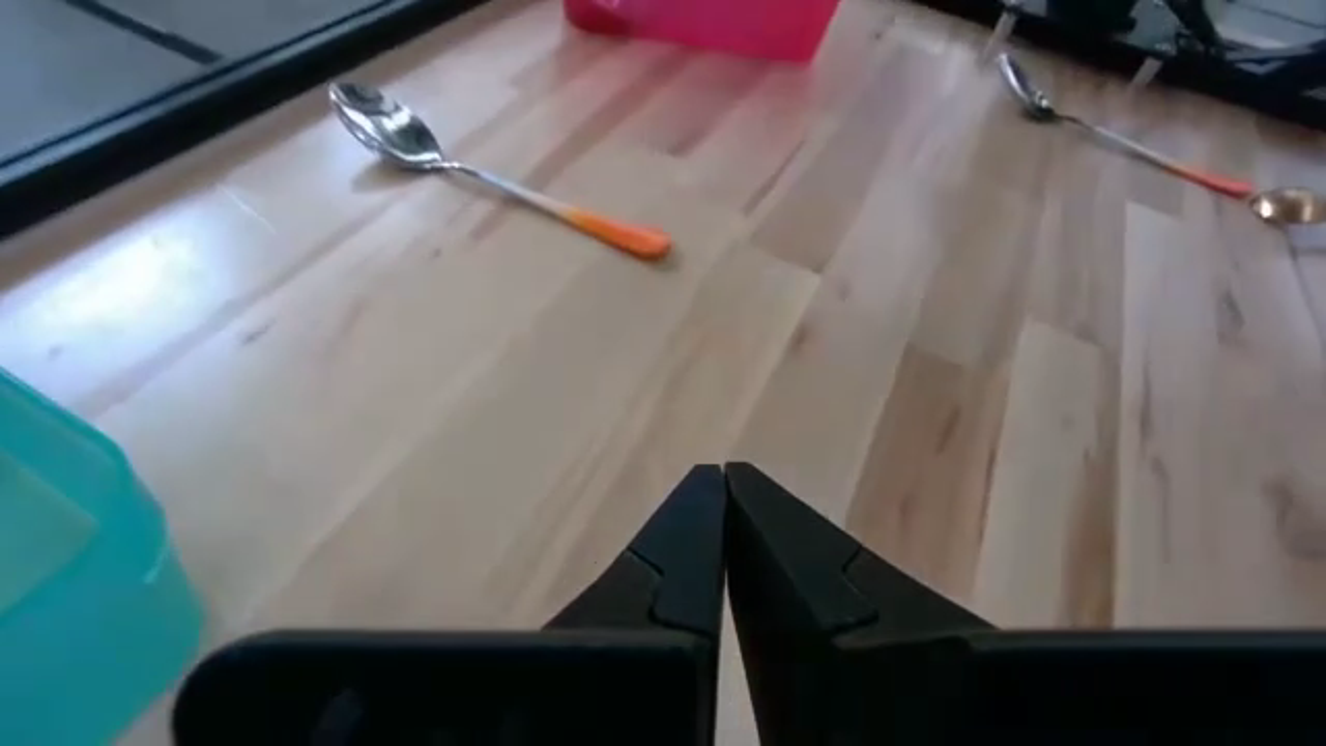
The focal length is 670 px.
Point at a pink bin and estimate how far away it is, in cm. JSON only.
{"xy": [767, 32], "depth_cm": 42.6}
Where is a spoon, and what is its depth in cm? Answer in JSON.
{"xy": [384, 125], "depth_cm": 30.6}
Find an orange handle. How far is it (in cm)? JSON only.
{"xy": [637, 239], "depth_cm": 29.5}
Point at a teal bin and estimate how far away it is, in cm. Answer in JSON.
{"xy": [98, 604], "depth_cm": 13.4}
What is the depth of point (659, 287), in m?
0.283
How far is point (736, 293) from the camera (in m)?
0.286
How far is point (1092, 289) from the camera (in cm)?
32.2
